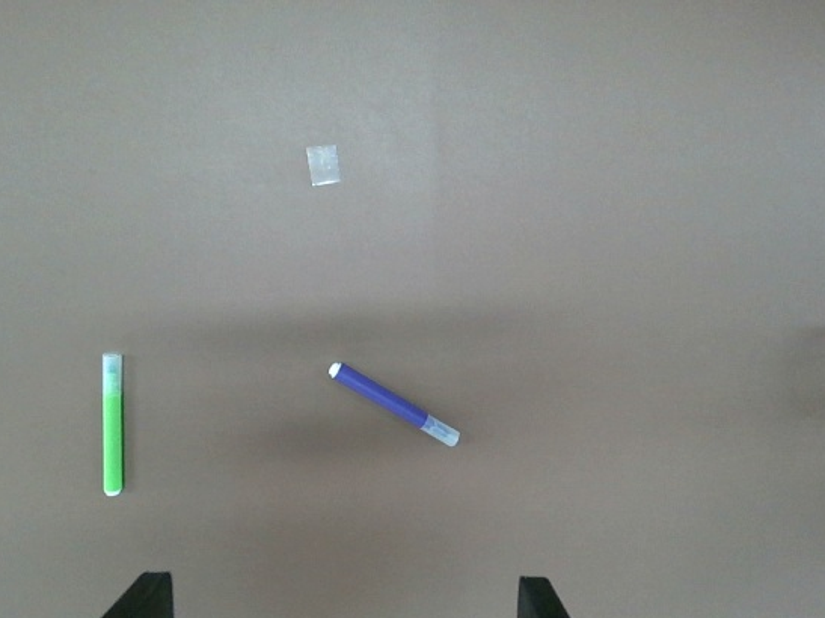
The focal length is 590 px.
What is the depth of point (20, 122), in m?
0.46
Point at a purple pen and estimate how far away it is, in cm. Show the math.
Position in the image: (341, 373)
Endpoints: (330, 366), (458, 440)
Apparent size = √((458 − 330)² + (440 − 366)²) = 148 px
Actual size ≈ 13.6 cm
Depth = focal length × actual size ÷ apparent size = 590 × 13.6 ÷ 148 = 54.2 cm
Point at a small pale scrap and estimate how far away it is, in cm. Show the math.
Position in the image: (325, 165)
Endpoints: (321, 147), (325, 184)
Apparent size = √((325 − 321)² + (184 − 147)²) = 37 px
Actual size ≈ 2.9 cm
Depth = focal length × actual size ÷ apparent size = 590 × 2.9 ÷ 37 = 46.2 cm
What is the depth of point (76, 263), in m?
0.48
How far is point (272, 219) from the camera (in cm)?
48.3
